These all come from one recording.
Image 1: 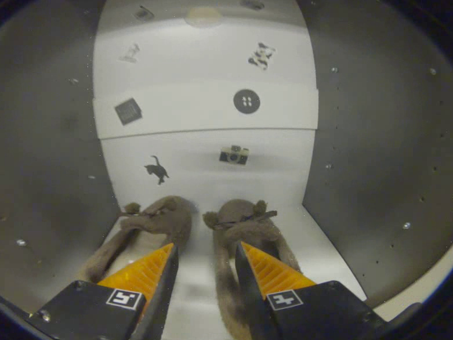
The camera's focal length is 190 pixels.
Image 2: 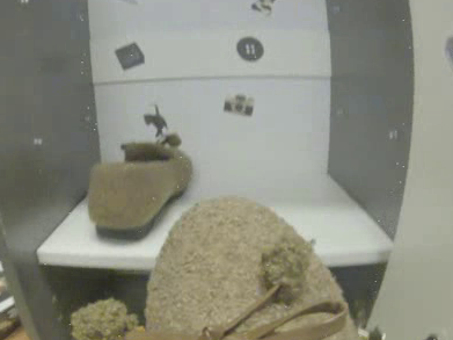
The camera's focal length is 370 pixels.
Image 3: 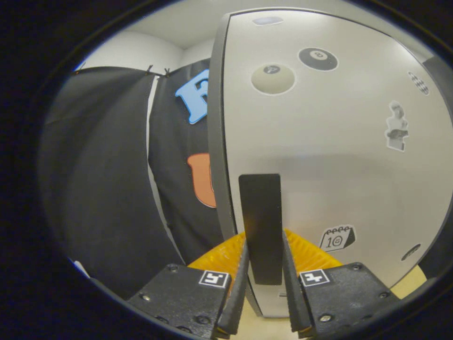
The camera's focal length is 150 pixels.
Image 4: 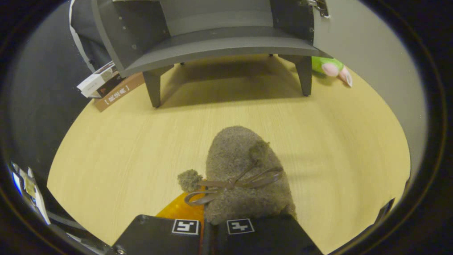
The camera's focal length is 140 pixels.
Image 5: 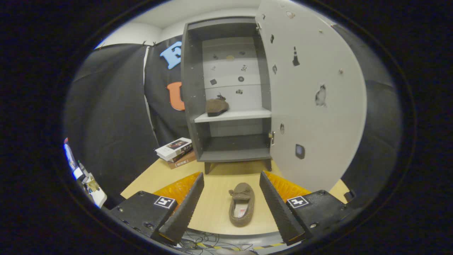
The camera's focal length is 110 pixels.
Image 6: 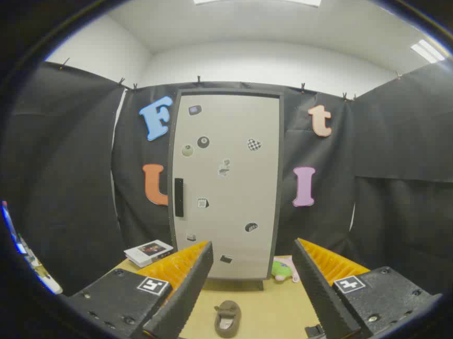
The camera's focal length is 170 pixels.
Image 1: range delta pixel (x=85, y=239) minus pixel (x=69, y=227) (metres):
0.03
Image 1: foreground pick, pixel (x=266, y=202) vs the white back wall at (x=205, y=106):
white back wall at (x=205, y=106)
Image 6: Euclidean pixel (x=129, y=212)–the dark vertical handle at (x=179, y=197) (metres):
0.81
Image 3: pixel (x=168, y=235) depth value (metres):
0.82
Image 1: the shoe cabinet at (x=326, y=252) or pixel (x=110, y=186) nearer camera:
shoe cabinet at (x=326, y=252)
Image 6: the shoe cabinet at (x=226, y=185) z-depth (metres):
0.56
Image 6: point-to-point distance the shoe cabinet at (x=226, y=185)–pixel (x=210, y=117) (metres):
0.27
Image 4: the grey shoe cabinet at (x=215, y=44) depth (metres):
0.21
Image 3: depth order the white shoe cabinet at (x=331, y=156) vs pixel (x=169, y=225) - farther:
pixel (x=169, y=225)
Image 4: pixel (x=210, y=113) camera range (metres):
0.28
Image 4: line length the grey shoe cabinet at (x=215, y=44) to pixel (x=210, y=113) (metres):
0.15
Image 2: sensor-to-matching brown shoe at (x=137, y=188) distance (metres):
0.33
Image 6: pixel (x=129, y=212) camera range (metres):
1.08
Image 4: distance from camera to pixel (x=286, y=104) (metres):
0.28
